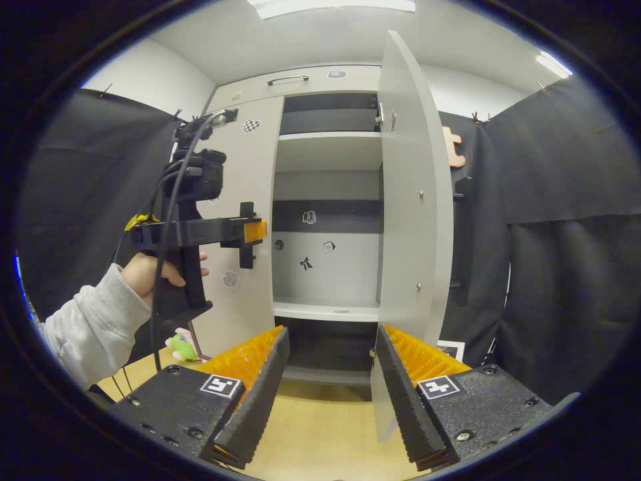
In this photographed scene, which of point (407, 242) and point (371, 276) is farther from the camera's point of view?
point (371, 276)

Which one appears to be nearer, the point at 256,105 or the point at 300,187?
the point at 256,105

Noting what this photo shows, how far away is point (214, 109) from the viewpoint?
0.442m

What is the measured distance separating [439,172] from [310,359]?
66.3 centimetres

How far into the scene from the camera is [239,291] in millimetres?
443

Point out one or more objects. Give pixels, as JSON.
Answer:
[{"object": "wooden floor", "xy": [311, 434]}]

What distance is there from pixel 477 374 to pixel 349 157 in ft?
1.904

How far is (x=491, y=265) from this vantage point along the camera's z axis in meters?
0.807

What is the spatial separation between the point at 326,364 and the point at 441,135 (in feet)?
2.234

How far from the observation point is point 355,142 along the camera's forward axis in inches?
17.15

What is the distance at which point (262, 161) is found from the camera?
0.423 meters

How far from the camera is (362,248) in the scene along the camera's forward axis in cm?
68.6

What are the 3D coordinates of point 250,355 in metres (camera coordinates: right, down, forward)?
(-0.042, 0.077, 0.105)

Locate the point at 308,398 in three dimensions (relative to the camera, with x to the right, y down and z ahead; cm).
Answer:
(-4.6, 55.6, 49.7)

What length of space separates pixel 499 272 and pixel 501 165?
25.50 inches

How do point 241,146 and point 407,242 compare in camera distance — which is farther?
point 241,146

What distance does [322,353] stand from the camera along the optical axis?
0.613 m

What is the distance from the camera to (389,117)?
0.297m
